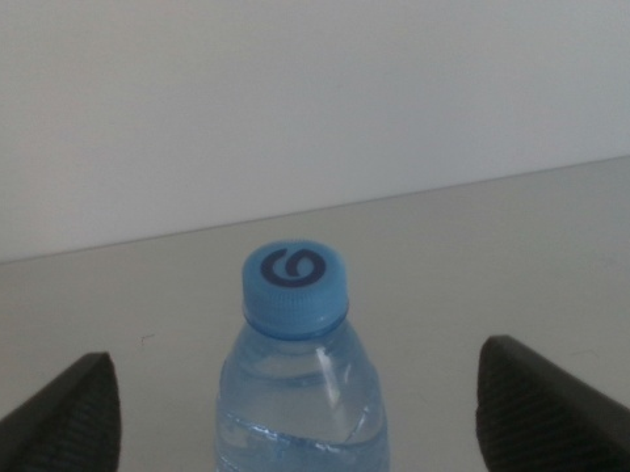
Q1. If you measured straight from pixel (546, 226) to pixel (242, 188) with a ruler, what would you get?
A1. ~25.0 centimeters

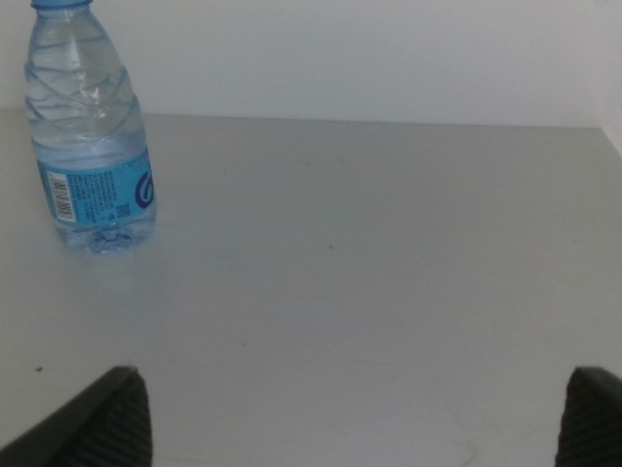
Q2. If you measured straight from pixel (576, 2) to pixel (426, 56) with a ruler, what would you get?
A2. ~12.7 centimeters

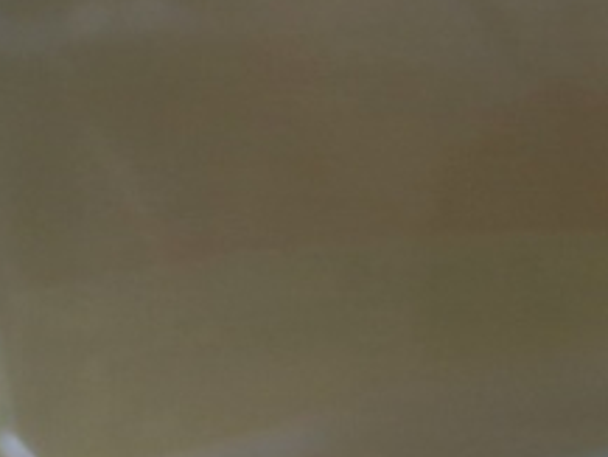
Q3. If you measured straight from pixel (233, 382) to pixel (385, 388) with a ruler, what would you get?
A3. ~2.8 centimeters

